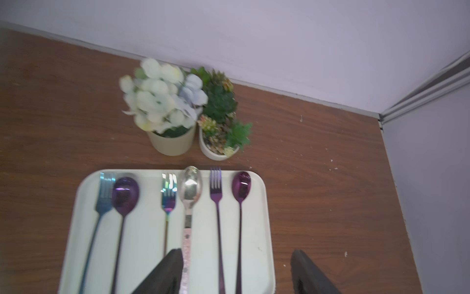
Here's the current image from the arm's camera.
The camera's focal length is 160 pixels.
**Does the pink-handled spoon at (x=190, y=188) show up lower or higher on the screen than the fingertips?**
higher

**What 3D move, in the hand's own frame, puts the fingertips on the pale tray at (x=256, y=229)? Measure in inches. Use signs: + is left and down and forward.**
-1.7, 6.9, 6.4

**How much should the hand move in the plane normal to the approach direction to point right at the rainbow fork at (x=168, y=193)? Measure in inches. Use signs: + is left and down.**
4.5, 3.7

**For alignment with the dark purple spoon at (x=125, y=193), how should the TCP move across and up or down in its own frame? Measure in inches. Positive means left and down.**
6.6, 2.9

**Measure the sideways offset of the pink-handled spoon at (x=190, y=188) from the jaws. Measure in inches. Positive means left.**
3.0

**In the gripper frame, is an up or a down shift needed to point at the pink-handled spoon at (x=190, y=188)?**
down

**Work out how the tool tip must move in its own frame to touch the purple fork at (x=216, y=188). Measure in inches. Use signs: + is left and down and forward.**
1.4, 4.1, 7.5

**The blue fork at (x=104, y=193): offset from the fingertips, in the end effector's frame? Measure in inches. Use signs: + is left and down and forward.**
7.9, 2.9, 5.5

